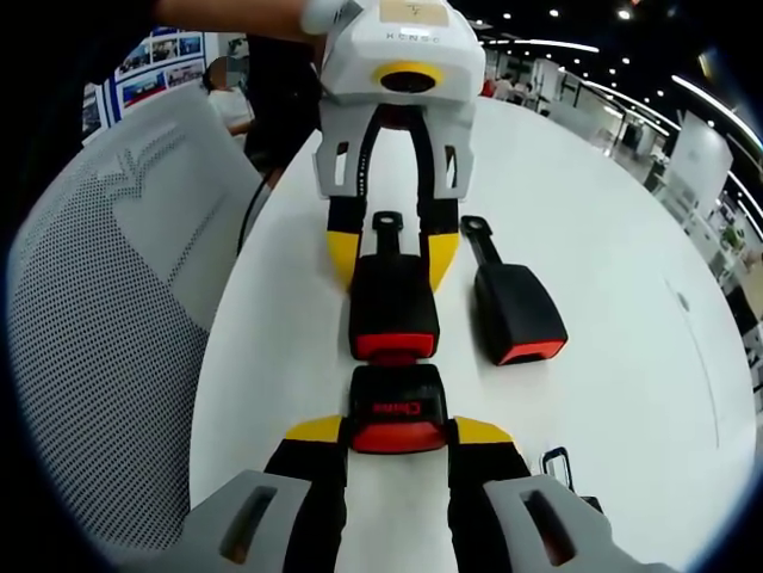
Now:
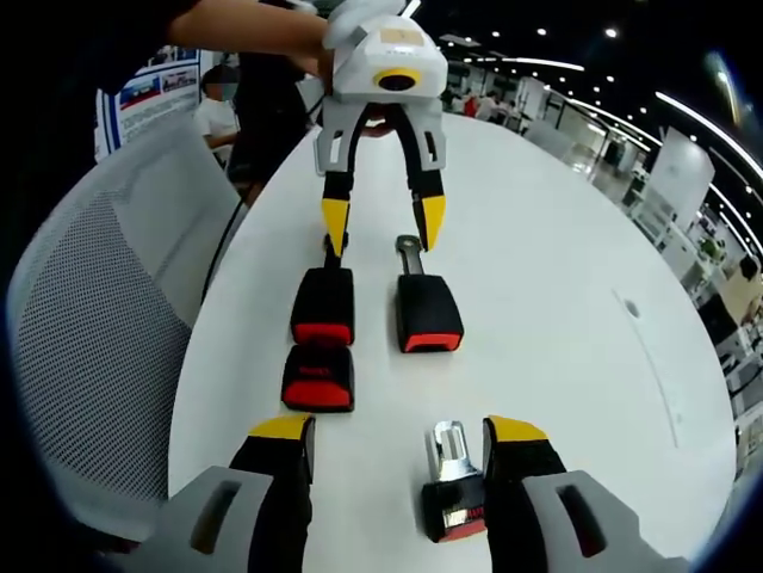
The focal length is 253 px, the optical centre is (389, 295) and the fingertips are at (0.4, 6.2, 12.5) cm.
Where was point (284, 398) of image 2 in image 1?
[357, 442]
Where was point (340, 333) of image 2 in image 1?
[418, 345]
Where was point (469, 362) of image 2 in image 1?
[563, 369]
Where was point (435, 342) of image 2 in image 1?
[537, 350]
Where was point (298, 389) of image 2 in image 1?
[379, 433]
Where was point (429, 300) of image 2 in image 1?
[524, 298]
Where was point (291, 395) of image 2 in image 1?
[365, 441]
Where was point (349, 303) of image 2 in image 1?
[430, 303]
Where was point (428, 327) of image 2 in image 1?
[532, 334]
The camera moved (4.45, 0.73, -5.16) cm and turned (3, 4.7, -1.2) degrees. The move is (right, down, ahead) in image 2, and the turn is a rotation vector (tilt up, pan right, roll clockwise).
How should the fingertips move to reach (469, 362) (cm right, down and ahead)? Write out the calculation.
Same point in image 1: (563, 369)
Lens distortion: too large to triangulate
Depth ≈ 20.9 cm
Right of the camera ≈ 6.9 cm
Down from the camera ≈ 5.8 cm
Offset = (right, down, depth) - fingertips = (6.9, 5.8, 20.9) - (0.4, 6.2, 12.5) = (6.5, -0.4, 8.4) cm
Between the fingers? no
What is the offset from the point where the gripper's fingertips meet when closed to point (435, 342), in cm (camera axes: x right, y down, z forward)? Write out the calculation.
Same point in image 1: (537, 350)
Lens distortion: too large to triangulate
Depth ≈ 19.6 cm
Right of the camera = (x - centre x) × depth / focal length = (435 - 389) × 19.6 / 253 = 3.6 cm
Down from the camera = (y - centre y) × depth / focal length = (342 - 295) × 19.6 / 253 = 3.6 cm
Offset = (right, down, depth) - fingertips = (3.6, 3.6, 19.6) - (0.4, 6.2, 12.5) = (3.2, -2.6, 7.1) cm
Between the fingers? no
